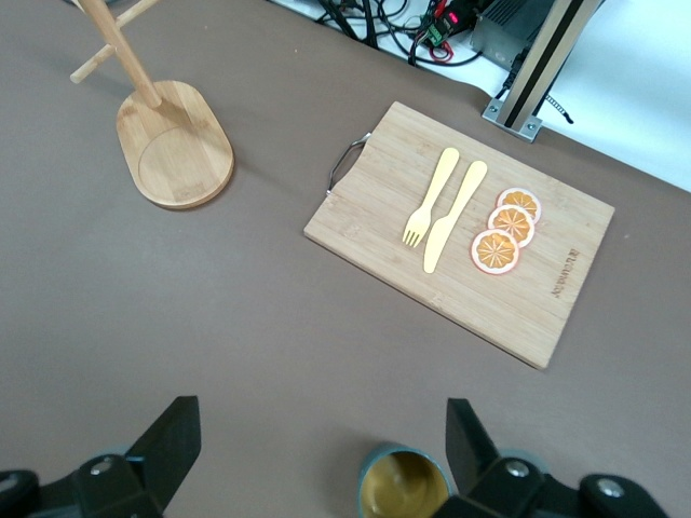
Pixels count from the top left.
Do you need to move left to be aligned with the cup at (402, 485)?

no

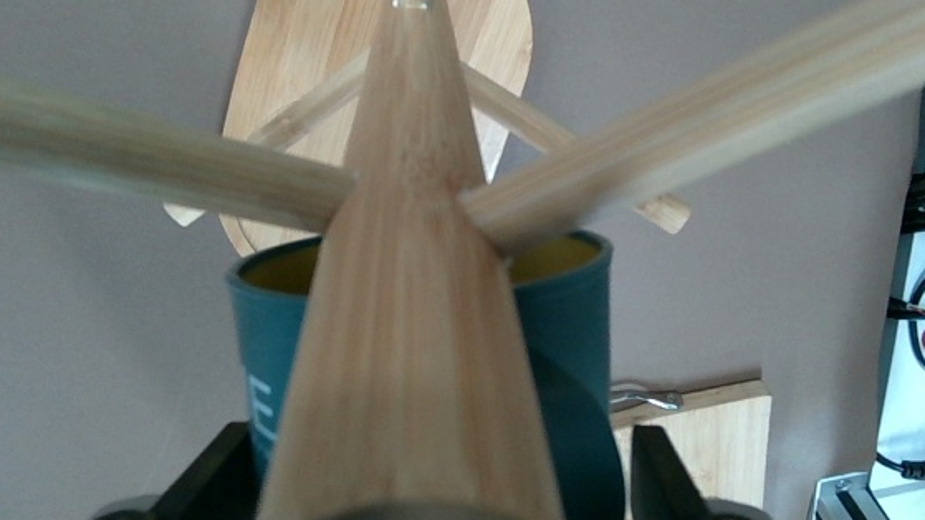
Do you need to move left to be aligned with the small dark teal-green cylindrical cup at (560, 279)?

no

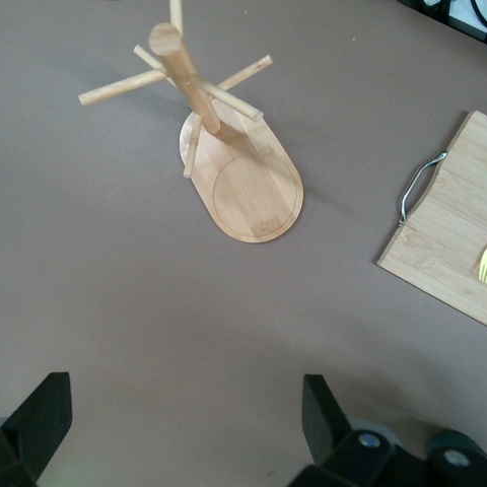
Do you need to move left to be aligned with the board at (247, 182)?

no

